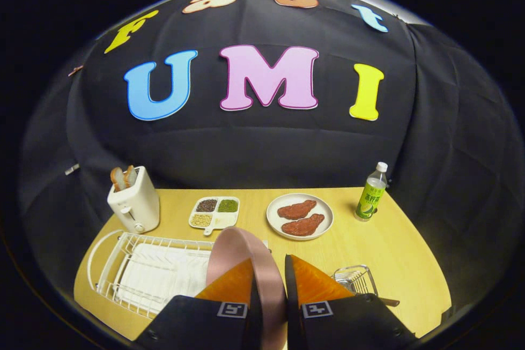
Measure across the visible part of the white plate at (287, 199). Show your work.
Physical size ≈ 19.4 cm
Edges: (266, 216), (333, 216)
Size in pixels = 333 - 266 = 67 px
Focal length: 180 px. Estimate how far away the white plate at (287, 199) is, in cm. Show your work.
Depth = focal length * physical size / size in pixels = 180 * 19.4 / 67 = 52.1 cm
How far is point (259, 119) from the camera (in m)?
0.540
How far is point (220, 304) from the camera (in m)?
0.062
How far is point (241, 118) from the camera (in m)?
0.528
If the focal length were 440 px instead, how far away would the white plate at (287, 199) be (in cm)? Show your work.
Depth = focal length * physical size / size in pixels = 440 * 19.4 / 67 = 127.4 cm
